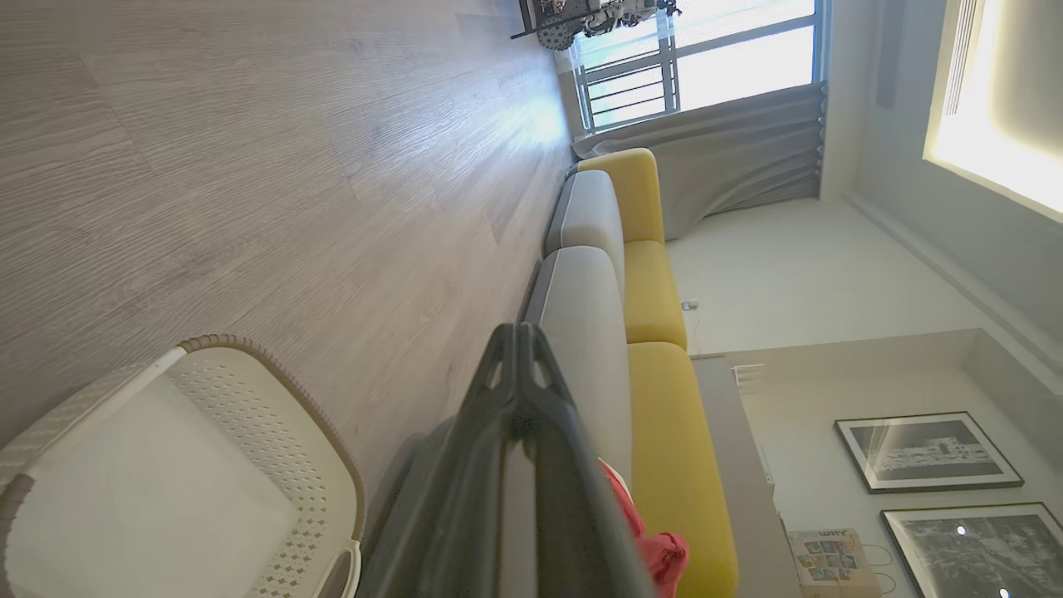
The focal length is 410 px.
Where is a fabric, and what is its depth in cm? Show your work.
Pixel: (736, 148)
Endpoints: (697, 109), (723, 211)
Span in the image = √((723 - 697)² + (211 - 109)²) = 105 px
Actual span ≈ 91.1 cm
Distance = focal length × actual span / span in the image = 410 × 91.1 / 105 = 355.7 cm
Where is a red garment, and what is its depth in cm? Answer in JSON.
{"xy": [662, 549], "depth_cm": 60.6}
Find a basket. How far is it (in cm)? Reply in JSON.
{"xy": [183, 484], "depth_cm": 38.0}
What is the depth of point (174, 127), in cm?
46.9
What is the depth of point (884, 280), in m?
2.572
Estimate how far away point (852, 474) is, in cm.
191.1
